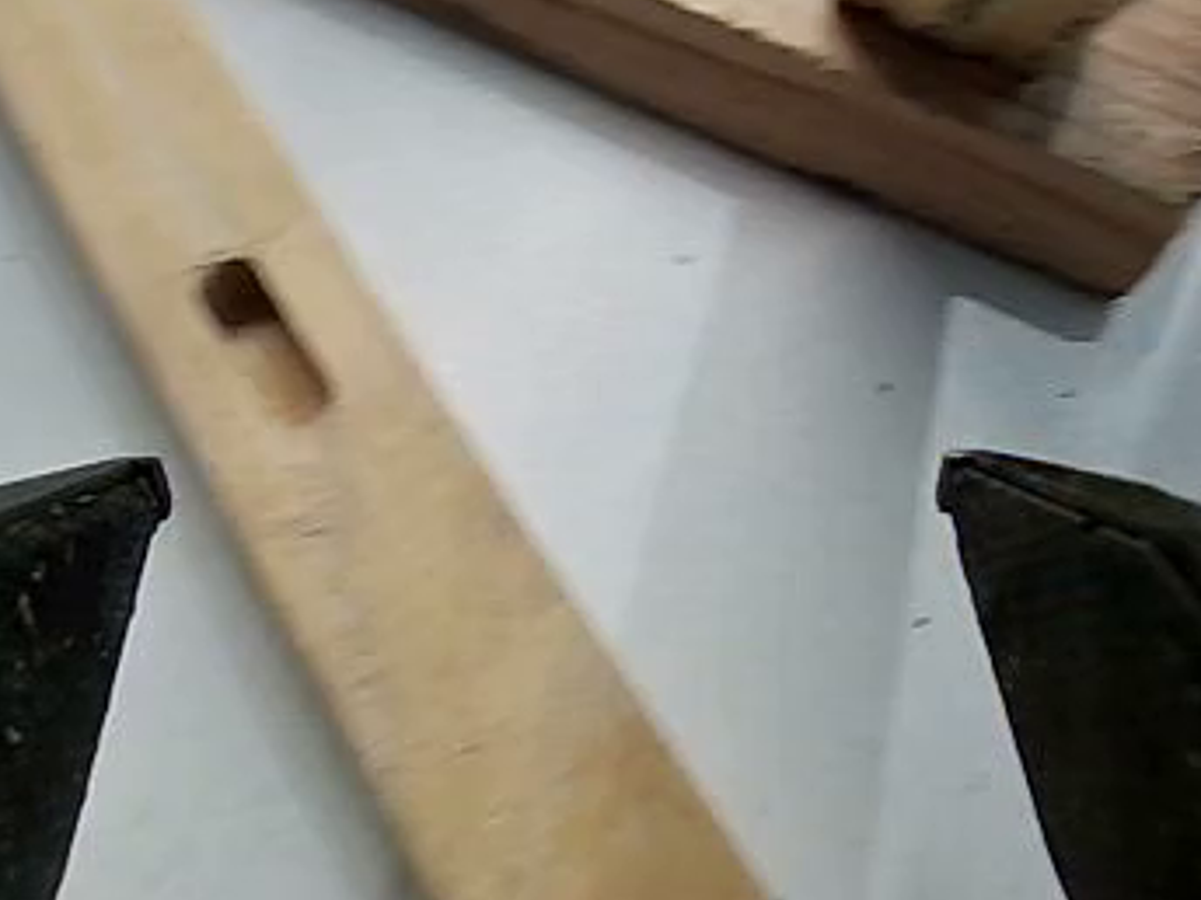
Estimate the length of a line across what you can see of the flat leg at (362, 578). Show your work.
True span ≈ 3.2 cm
Edges: (283, 625), (500, 499)
Span in pixels = √((500 − 283)² + (625 − 499)²) = 251 px
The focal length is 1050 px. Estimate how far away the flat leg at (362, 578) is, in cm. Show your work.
Depth = focal length × true span / span in pixels = 1050 × 3.2 / 251 = 13.4 cm
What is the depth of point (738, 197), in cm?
18.3
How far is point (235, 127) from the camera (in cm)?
16.4
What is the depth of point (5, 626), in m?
0.072
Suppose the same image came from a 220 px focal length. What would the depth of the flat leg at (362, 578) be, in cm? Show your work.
Depth = focal length × true span / span in pixels = 220 × 3.2 / 251 = 2.8 cm
